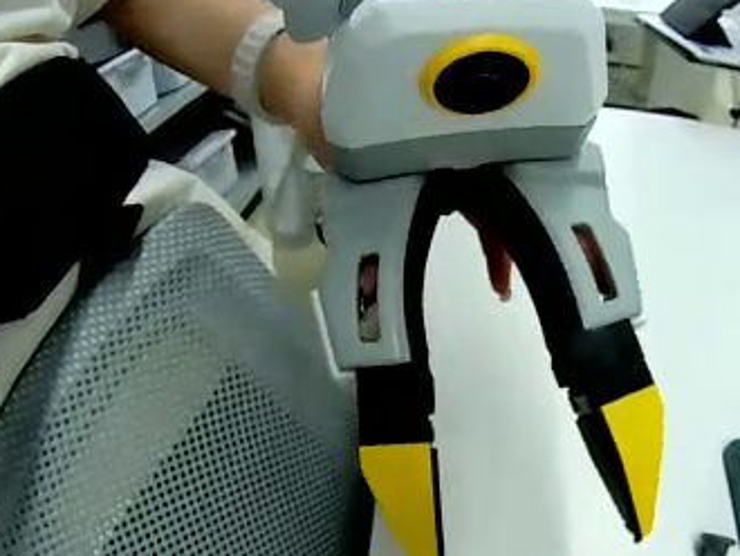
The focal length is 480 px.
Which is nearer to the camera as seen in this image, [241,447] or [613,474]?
[613,474]

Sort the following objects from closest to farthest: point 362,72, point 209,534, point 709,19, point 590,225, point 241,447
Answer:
point 362,72 < point 590,225 < point 209,534 < point 241,447 < point 709,19

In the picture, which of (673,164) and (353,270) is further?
(673,164)

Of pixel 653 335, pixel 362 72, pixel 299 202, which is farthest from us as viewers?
pixel 299 202

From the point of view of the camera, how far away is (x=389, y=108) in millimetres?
113

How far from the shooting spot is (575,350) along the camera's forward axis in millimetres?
125

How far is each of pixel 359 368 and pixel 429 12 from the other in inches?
3.71

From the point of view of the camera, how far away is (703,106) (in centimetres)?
235.0

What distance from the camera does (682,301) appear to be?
10.72 inches

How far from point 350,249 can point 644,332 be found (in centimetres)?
21.4

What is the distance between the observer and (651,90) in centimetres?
249.9

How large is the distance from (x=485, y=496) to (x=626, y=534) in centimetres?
7.1

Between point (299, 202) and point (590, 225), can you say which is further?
point (299, 202)

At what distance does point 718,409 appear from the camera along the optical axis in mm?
205

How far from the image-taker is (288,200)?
1.035m

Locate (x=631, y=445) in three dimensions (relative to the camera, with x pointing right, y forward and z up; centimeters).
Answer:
(7.3, 11.4, -4.6)

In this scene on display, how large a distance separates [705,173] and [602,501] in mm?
392

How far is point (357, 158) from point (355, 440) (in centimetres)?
17.1

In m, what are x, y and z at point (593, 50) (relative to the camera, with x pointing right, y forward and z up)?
(0.048, 0.099, 0.059)

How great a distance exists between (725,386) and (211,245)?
28.6 cm

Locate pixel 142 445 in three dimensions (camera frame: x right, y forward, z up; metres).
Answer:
(-0.097, 0.171, -0.058)

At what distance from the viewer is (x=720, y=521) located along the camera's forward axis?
0.158 metres

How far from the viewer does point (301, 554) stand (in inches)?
8.07
